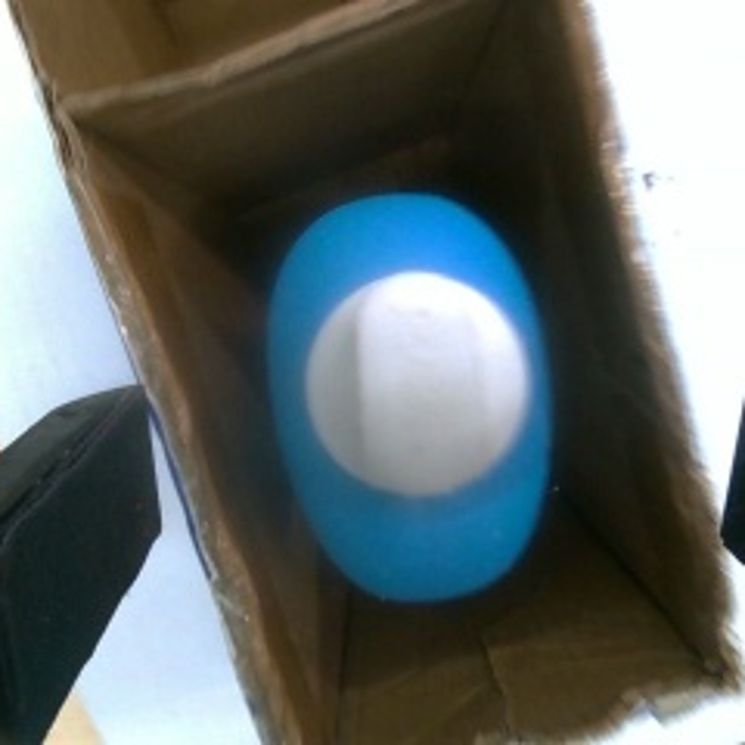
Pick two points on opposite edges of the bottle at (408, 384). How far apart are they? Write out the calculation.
True span ≈ 7.6 cm
Endpoints: (390, 197), (430, 596)
Apparent span = sqrt((430 - 390)^2 + (596 - 197)^2) = 401 px
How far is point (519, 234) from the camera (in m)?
0.191
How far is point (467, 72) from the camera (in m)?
0.189
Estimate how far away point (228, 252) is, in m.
0.228
